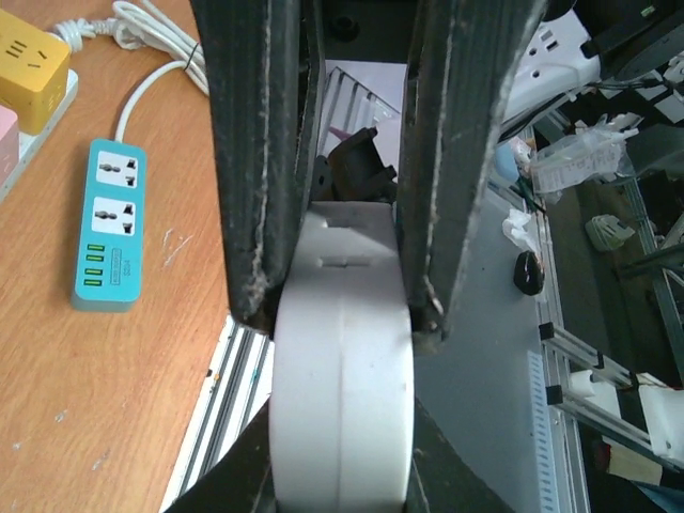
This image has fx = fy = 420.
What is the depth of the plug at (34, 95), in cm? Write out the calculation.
True size ≈ 8.2 cm
Opposite edges: (34, 27), (34, 134)
Size in pixels = 134 - 27 = 107 px
Distance from the camera = focal length · true size / size in pixels = 420 · 8.2 / 107 = 32.2 cm
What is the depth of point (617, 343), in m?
2.42
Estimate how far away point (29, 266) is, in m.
0.34
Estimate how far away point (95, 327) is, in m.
0.35
